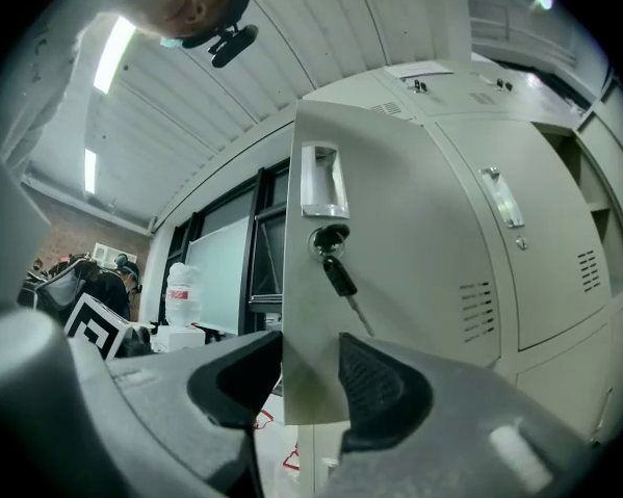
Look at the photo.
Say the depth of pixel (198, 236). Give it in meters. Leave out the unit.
2.421

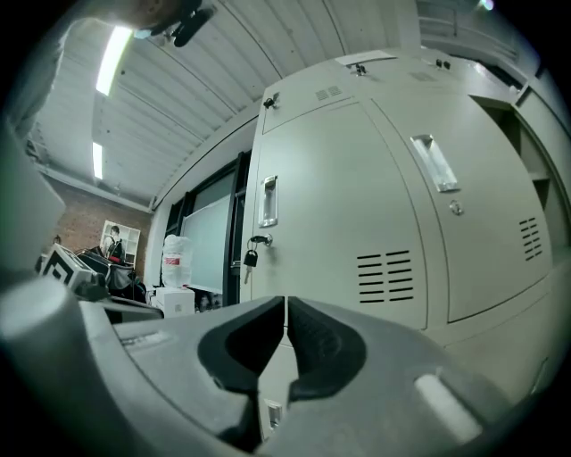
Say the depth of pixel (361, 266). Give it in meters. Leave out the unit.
0.158

